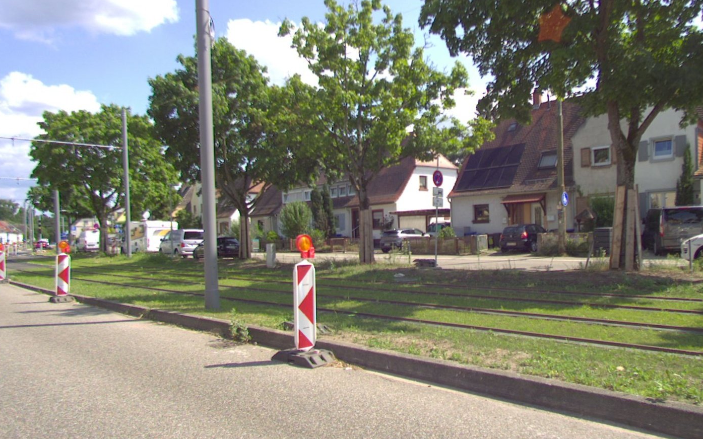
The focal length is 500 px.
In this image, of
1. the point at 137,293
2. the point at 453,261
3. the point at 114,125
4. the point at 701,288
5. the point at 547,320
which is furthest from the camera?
the point at 114,125

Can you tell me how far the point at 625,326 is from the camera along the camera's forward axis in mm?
7325

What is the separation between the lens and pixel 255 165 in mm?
25294

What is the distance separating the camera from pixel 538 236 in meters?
22.8

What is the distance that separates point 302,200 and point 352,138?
2815cm

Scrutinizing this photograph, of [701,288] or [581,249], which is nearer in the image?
[701,288]

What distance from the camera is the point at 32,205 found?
70.9 meters

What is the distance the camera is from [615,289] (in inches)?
440

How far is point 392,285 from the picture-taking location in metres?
14.6

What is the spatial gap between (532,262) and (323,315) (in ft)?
46.7

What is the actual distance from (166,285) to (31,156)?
3573 centimetres

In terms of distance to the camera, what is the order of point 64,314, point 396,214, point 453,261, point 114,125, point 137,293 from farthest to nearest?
point 114,125
point 396,214
point 453,261
point 137,293
point 64,314

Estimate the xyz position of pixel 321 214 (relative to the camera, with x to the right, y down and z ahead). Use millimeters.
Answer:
(-2331, -361, 40526)

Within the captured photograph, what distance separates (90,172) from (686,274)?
2015 inches

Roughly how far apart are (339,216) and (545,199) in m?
19.1

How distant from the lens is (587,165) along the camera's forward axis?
26.8 metres

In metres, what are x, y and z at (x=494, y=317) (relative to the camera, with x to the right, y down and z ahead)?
(2.54, 1.69, 8.66)

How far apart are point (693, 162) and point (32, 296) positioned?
27503mm

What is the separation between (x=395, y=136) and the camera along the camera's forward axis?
1855 centimetres

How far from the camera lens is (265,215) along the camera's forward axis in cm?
5326

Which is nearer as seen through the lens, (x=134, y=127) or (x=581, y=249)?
(x=581, y=249)

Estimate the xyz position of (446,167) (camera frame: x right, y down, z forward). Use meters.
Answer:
(7.95, -4.20, 41.55)

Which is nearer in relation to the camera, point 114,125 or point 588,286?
point 588,286
